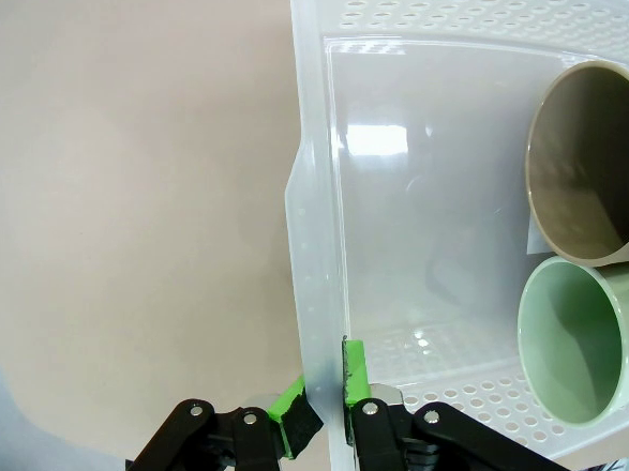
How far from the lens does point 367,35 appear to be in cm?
18.8

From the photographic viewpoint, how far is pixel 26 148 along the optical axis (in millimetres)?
245

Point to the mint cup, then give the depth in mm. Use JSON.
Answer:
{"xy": [584, 339], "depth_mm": 171}

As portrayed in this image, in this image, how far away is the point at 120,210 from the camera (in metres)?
0.248

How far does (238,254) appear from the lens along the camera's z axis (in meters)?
0.245

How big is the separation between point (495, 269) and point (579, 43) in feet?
0.496

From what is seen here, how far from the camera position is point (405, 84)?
7.91 inches

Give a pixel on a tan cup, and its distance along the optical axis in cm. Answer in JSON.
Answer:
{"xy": [597, 164], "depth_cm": 17.0}

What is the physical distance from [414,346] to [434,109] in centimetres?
15.1

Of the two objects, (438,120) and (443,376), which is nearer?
(438,120)

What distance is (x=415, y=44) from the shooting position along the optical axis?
193mm

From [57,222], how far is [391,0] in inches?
10.88

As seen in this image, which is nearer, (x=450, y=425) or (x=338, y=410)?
(x=450, y=425)

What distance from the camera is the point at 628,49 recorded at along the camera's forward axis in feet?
0.513

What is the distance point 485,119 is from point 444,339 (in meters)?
0.144

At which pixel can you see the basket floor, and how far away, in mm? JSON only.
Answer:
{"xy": [430, 221], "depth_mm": 225}

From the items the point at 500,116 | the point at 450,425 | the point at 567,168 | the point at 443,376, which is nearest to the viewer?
the point at 450,425

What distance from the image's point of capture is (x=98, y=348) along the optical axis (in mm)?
287

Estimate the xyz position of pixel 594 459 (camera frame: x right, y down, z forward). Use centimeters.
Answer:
(27.3, 21.7, 26.1)

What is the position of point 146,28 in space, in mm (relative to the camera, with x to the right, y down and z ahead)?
(-109, -135, 211)
